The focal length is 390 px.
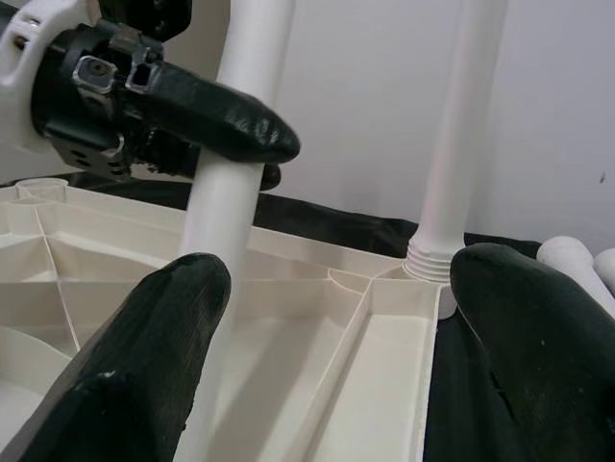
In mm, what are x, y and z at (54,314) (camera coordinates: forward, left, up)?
(247, 162, -57)

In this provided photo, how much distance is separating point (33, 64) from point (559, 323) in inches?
6.80

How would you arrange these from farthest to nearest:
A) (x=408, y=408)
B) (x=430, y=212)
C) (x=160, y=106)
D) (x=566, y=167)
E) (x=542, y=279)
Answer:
1. (x=566, y=167)
2. (x=430, y=212)
3. (x=408, y=408)
4. (x=160, y=106)
5. (x=542, y=279)

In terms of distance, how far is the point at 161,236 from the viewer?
387 millimetres

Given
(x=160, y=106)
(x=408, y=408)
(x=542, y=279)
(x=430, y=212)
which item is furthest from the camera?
(x=430, y=212)

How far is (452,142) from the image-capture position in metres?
0.29

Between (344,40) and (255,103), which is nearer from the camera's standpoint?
(255,103)

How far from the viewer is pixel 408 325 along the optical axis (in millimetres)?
288

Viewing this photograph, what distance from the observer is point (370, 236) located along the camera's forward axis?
52.7 cm

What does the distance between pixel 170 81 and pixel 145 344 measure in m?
0.11

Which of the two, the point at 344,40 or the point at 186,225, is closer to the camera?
the point at 186,225

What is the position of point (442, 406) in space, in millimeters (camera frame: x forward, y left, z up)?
(224, -77, -104)

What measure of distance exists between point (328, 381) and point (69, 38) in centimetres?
20.0

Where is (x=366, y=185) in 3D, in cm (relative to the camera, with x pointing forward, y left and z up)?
(55.4, -8.3, 5.7)

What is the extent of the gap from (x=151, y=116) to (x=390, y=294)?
0.720 ft

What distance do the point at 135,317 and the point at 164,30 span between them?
0.16 metres

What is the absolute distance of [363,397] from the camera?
0.22 metres

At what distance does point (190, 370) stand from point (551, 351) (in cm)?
6.4

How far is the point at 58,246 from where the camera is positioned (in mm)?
328

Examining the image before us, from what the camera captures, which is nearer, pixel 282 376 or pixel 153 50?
pixel 153 50

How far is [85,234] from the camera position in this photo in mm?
390

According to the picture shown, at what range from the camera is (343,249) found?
1.121 ft

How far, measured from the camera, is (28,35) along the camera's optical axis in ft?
0.44
